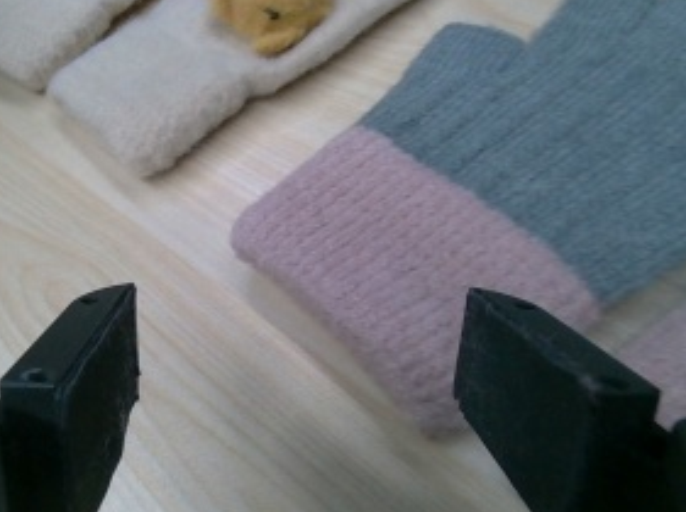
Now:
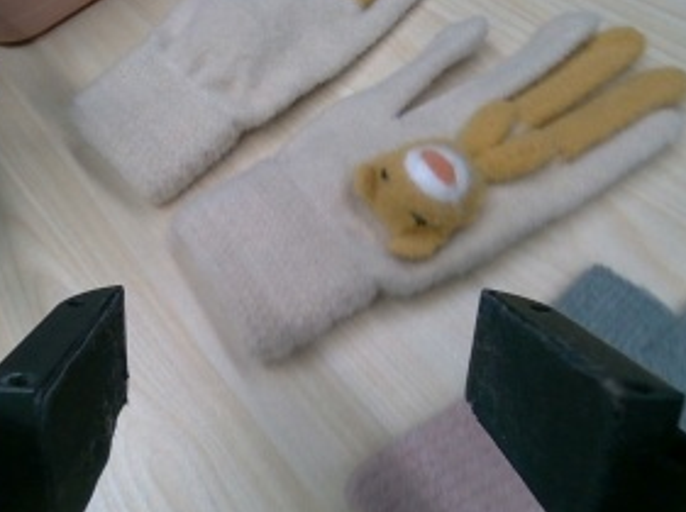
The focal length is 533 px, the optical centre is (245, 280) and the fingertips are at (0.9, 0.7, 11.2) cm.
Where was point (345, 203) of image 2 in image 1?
[209, 32]
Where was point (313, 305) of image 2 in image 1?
[185, 105]
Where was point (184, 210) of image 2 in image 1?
[59, 73]
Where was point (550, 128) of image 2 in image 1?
out of view
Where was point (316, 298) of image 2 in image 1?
[186, 98]
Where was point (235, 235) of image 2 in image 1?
[107, 76]
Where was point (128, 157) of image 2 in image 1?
[2, 46]
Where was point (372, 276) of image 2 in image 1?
[238, 73]
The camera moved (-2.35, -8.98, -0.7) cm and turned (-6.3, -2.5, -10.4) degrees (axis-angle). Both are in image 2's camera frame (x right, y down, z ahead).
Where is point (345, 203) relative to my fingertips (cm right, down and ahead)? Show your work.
Match in image 1: (209, 32)
Lens distortion: small
Corrected for the turn = (209, 32) rotated by (6.3, 2.5, 10.4) degrees = (284, -44)
Shift in y = -44 − 203 = -247 px
Pixels from centre = -44 − 280 = -324 px
Depth = (focal length × move down − pixels from centre × move ahead) / shift = (533 × (-8.98) − (-324) × (-0.7)) / (-247) = (-4786.34 − 226.8) / (-247) = -5013.14 / (-247) = 20.3 cm
Right of the camera = (x − centre x) × depth / focal length = (345 − 245) × 20.3 / 533 = 3.8 cm
Down from the camera = (y − centre y) × depth / focal length = (203 − 280) × 20.3 / 533 = -2.9 cm
From the fingertips = (right, down, depth) − fingertips = (3.8, -2.9, 20.3) − (0.9, 0.7, 11.2) = (2.9, -3.6, 9.1) cm
Would closing now pinch that exact spot? no
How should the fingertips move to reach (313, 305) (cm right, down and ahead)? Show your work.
Match in image 1: (185, 105)
Lens distortion: small
Corrected for the turn = (185, 105) rotated by (6.3, 2.5, 10.4) degrees = (246, 32)
Shift in y = 32 − 305 = -273 px
Pixels from centre = 32 − 280 = -248 px
Depth = (focal length × move down − pixels from centre × move ahead) / shift = (533 × (-8.98) − (-248) × (-0.7)) / (-273) = (-4786.34 − 173.6) / (-273) = -4959.94 / (-273) = 18.2 cm
Right of the camera = (x − centre x) × depth / focal length = (313 − 245) × 18.2 / 533 = 2.3 cm
Down from the camera = (y − centre y) × depth / focal length = (305 − 280) × 18.2 / 533 = 0.9 cm
From the fingertips = (right, down, depth) − fingertips = (2.3, 0.9, 18.2) − (0.9, 0.7, 11.2) = (1.4, 0.2, 7.0) cm
Would closing now pinch that exact spot? no
